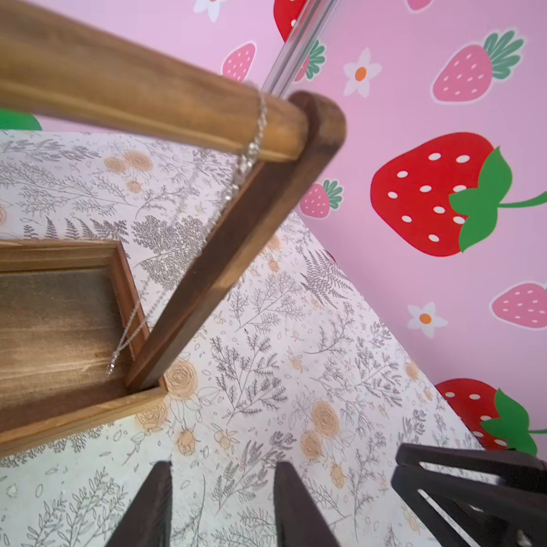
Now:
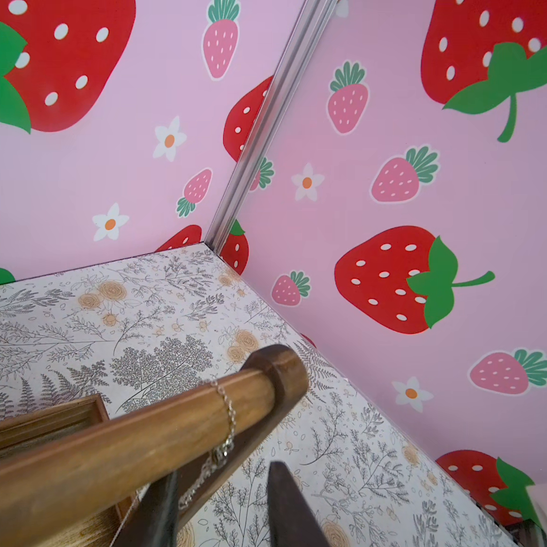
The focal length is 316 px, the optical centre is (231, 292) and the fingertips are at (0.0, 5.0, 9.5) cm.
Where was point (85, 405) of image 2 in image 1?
[106, 248]
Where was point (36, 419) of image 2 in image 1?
[60, 247]
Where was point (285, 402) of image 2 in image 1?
[317, 142]
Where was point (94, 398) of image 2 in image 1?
[115, 244]
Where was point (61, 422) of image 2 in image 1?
[82, 260]
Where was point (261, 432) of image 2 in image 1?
[284, 192]
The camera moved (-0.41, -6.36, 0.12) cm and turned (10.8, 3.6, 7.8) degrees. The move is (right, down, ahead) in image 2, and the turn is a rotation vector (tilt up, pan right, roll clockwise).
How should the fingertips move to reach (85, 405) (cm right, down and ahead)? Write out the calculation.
Same point in image 1: (106, 248)
Lens distortion: small, but non-square pixels can throw off triangulation
Depth ~ 30.3 cm
Right of the camera ~ -13.9 cm
Down from the camera ~ 10.1 cm
Offset = (right, down, depth) - fingertips = (-13.9, 10.1, 30.3) - (0.0, 5.0, 9.5) = (-13.9, 5.1, 20.8) cm
Would closing now pinch that exact spot? no
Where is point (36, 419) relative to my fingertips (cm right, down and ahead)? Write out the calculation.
Same point in image 1: (60, 247)
Lens distortion: small, but non-square pixels can throw off triangulation
Depth ~ 27.5 cm
Right of the camera ~ -16.9 cm
Down from the camera ~ 10.3 cm
Offset = (right, down, depth) - fingertips = (-16.9, 10.3, 27.5) - (0.0, 5.0, 9.5) = (-16.9, 5.3, 18.0) cm
Would closing now pinch that exact spot? no
